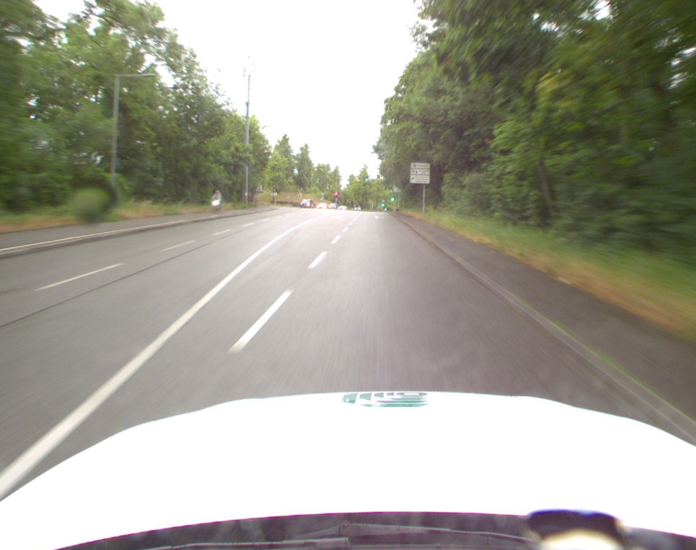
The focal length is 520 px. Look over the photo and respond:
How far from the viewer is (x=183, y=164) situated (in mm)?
39997

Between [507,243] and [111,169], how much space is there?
93.0 ft

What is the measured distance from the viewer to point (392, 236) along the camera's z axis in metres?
19.3

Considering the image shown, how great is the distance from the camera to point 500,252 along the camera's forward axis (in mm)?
12636

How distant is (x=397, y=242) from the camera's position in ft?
55.9

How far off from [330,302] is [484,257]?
543 centimetres

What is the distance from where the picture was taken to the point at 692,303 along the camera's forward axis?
555cm

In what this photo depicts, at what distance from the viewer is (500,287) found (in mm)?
8066

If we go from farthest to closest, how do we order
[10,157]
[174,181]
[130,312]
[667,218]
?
[174,181] → [10,157] → [667,218] → [130,312]

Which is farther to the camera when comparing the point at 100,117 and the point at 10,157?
the point at 100,117

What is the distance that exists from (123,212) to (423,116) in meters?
16.6

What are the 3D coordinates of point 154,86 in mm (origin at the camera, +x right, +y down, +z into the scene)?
(-14328, -13838, 38115)

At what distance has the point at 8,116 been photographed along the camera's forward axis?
1018 inches

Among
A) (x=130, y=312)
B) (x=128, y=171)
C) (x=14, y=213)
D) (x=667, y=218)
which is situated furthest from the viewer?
(x=128, y=171)

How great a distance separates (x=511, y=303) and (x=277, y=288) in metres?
3.80

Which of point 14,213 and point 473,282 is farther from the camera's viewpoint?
point 14,213

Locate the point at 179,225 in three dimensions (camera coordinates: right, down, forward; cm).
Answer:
(-836, -254, 2660)

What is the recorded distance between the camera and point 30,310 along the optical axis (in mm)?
7375

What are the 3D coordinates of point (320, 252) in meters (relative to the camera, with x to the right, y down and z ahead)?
(-0.71, -0.64, 14.01)

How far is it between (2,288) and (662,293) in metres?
9.91

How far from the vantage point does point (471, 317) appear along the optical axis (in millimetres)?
6656

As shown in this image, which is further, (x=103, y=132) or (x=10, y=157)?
(x=103, y=132)

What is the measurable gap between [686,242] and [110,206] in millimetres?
29685
